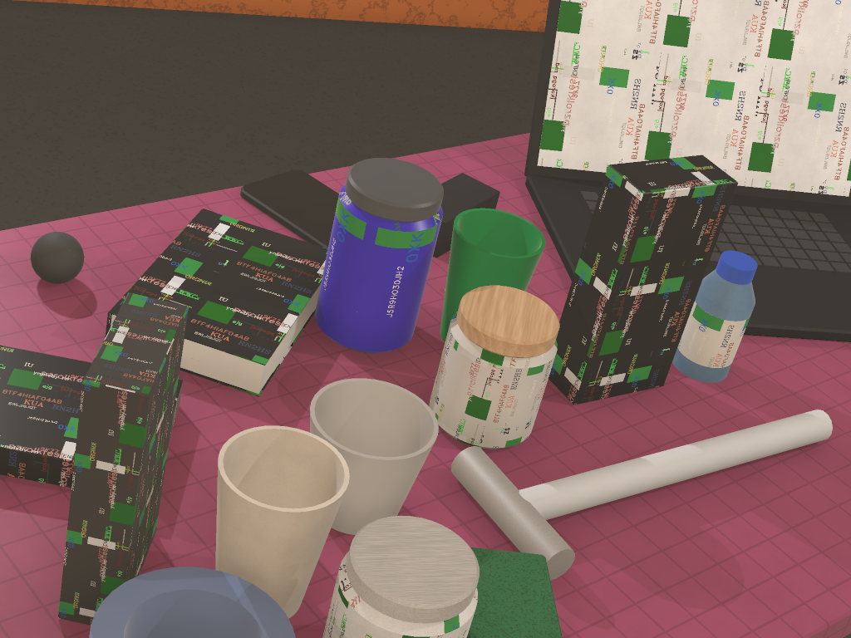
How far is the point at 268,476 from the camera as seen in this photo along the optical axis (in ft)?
2.956

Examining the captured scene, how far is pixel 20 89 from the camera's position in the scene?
309.6cm

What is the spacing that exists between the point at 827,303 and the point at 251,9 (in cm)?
256.3

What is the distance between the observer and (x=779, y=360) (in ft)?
4.167

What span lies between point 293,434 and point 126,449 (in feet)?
0.419

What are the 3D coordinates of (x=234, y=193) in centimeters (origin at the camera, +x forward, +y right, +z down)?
(131.3, -16.9, -11.1)

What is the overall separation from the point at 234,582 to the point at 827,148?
90.1cm

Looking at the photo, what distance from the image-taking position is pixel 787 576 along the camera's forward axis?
3.385ft

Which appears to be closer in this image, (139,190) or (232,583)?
(232,583)

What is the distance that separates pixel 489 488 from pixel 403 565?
19.7 cm

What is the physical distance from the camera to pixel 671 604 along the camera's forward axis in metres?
0.983

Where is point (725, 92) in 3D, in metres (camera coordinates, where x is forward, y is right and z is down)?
(1.468, 0.297, -0.224)

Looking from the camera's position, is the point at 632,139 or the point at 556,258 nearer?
the point at 556,258

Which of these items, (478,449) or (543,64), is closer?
(478,449)

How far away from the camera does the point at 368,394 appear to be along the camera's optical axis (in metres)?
0.994

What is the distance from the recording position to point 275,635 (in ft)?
2.692

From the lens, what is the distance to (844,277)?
1.397 m

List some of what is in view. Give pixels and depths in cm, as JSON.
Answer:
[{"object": "laptop", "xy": [719, 107], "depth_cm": 147.0}, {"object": "box", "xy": [121, 452], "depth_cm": 79.0}]
